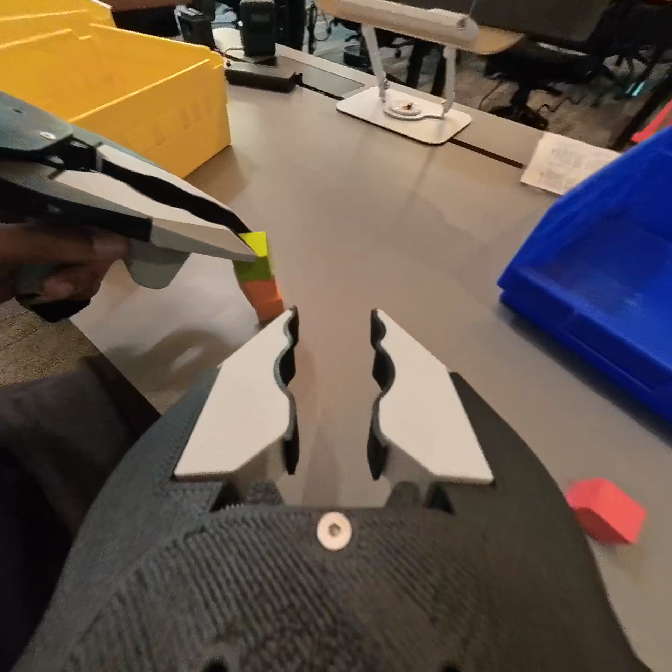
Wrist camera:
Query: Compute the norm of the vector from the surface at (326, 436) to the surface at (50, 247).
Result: approx 195 millimetres
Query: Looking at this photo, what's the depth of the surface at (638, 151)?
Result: 273 millimetres.
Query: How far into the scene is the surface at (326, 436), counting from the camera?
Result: Looks like 210 millimetres.
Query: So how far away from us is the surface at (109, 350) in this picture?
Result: 238 millimetres, roughly.
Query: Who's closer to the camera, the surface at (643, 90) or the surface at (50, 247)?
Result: I'd say the surface at (50, 247).
